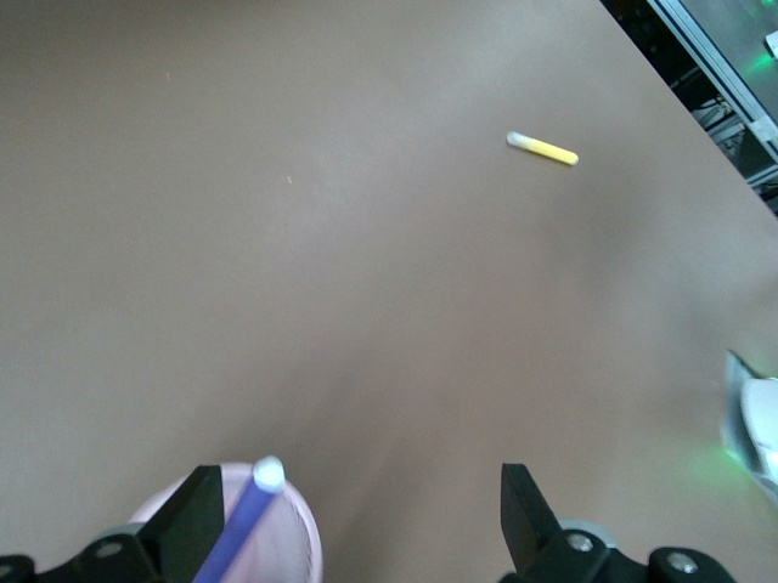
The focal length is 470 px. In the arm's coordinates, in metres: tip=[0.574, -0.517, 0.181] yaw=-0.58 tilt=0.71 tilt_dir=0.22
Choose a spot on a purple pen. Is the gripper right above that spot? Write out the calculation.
Purple pen: pixel (244, 524)
Where the gripper would land: (236, 487)
Error right in the picture ~ -0.023 m
Error up in the picture ~ -0.018 m
Picture right, in the arm's axes = (cos(yaw), sin(yaw)) = (cos(-0.58), sin(-0.58)) = (0.836, -0.548)
Picture up, in the arm's axes = (-sin(yaw), cos(yaw)) = (0.548, 0.836)
Move = error right * picture right + error up * picture up = -0.023 * (0.836, -0.548) + (-0.018) * (0.548, 0.836) = (-0.029, -0.002) m
New position = tip + move = (0.574, -0.517) + (-0.029, -0.002) = (0.545, -0.519) m
Distance to move = sqrt((-0.029)**2 + (-0.002)**2) = 0.029 m
Lined up (within 0.02 m)? 0.029 >= 0.02, so no
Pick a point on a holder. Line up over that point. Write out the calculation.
Holder: pixel (298, 539)
Where the gripper would land: (236, 487)
Error right in the picture ~ 0.024 m
Error up in the picture ~ -0.029 m
Picture right, in the arm's axes = (cos(yaw), sin(yaw)) = (cos(-0.58), sin(-0.58)) = (0.836, -0.548)
Picture up, in the arm's axes = (-sin(yaw), cos(yaw)) = (0.548, 0.836)
Move = error right * picture right + error up * picture up = 0.024 * (0.836, -0.548) + (-0.029) * (0.548, 0.836) = (0.004, -0.037) m
New position = tip + move = (0.574, -0.517) + (0.004, -0.037) = (0.578, -0.554) m
Distance to move = sqrt(0.004**2 + (-0.037)**2) = 0.037 m
Lined up before moving (within 0.02 m)? 0.037 >= 0.02, so no
